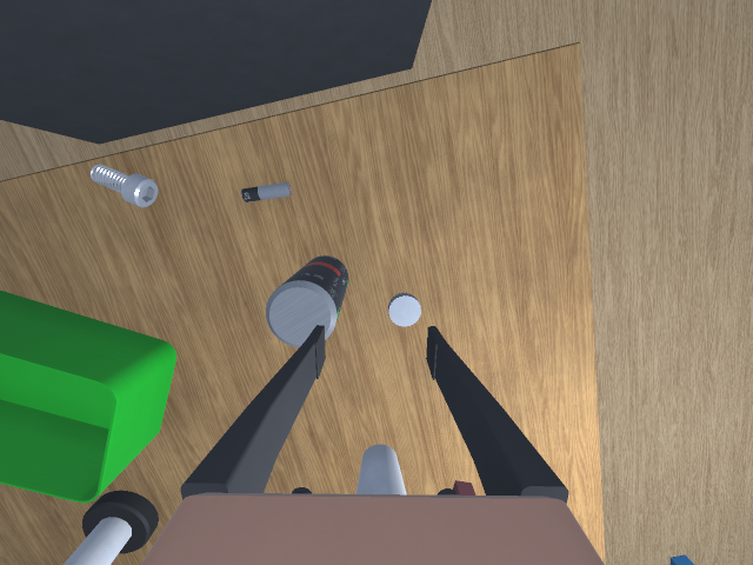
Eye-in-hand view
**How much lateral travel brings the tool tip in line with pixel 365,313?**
left 1.4 centimetres

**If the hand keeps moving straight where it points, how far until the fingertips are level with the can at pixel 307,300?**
about 3.7 centimetres

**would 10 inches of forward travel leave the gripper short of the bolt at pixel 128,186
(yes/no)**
no

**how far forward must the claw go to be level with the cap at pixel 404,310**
about 15.9 centimetres

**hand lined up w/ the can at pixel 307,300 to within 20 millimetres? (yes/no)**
no

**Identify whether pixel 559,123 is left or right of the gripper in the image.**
right

